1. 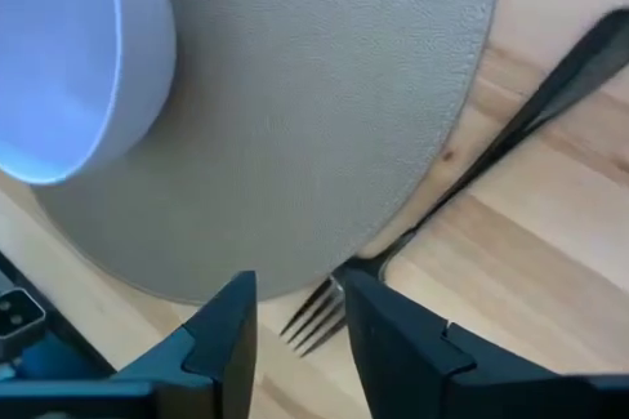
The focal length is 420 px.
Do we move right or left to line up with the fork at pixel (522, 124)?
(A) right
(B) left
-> A
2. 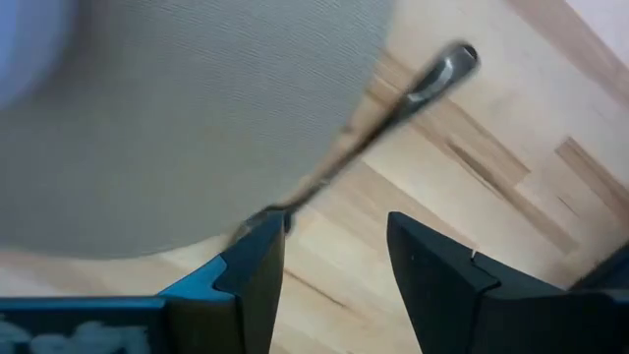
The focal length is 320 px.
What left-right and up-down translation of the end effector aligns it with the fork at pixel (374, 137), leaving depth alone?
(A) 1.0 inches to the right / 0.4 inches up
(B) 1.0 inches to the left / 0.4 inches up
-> A
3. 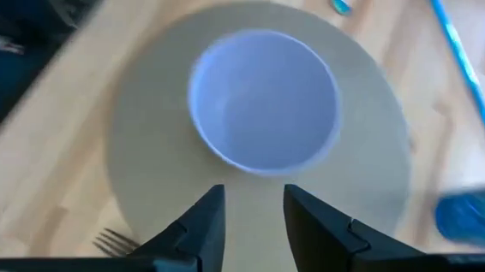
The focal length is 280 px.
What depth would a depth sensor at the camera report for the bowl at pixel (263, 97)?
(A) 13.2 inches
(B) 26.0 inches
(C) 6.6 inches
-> A
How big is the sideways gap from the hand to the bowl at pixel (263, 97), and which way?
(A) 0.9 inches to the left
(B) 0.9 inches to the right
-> B
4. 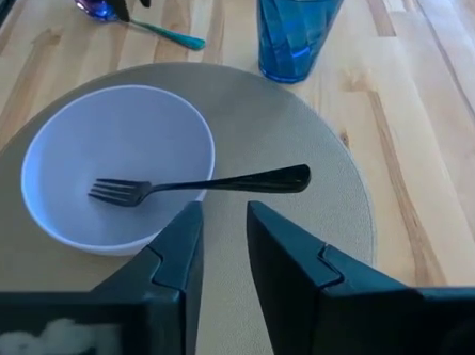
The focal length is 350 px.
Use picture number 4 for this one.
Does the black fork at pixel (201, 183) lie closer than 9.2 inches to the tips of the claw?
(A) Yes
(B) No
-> A
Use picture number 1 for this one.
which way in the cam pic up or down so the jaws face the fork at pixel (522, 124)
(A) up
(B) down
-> A
